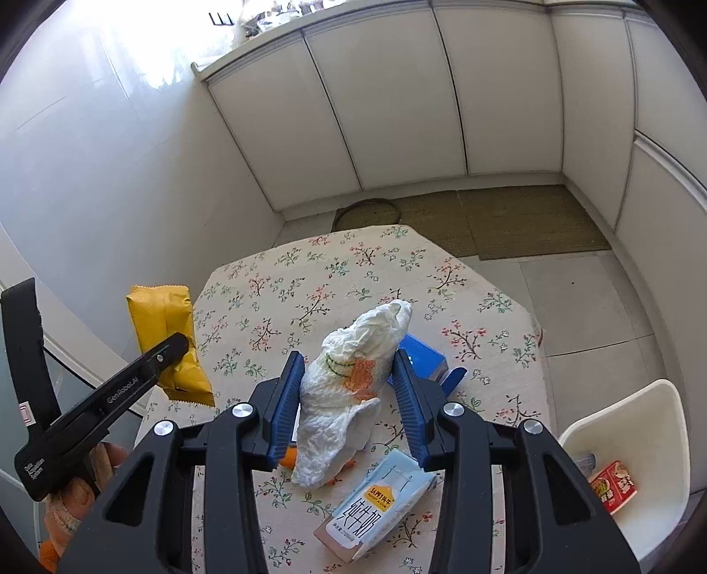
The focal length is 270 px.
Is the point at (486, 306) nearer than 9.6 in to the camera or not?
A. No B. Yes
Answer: A. No
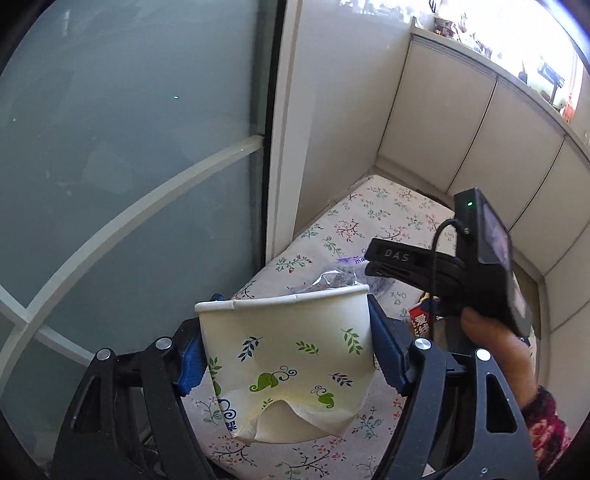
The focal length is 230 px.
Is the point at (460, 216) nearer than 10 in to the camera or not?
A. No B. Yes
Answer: B. Yes
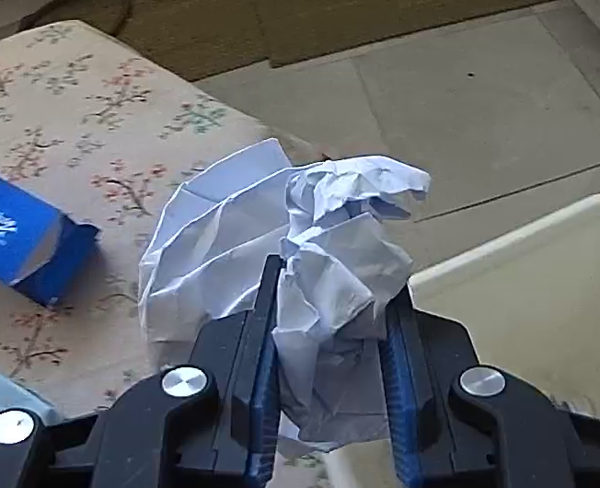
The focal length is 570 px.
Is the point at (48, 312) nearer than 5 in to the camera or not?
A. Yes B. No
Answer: B. No
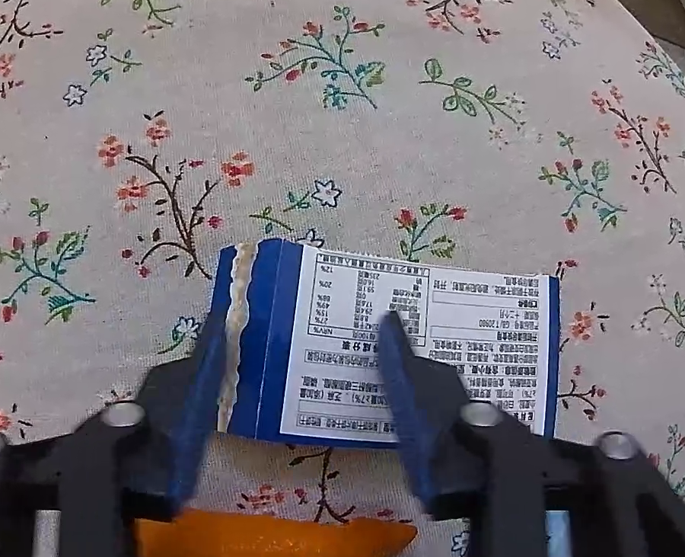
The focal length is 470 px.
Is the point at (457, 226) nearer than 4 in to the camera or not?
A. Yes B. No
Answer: B. No
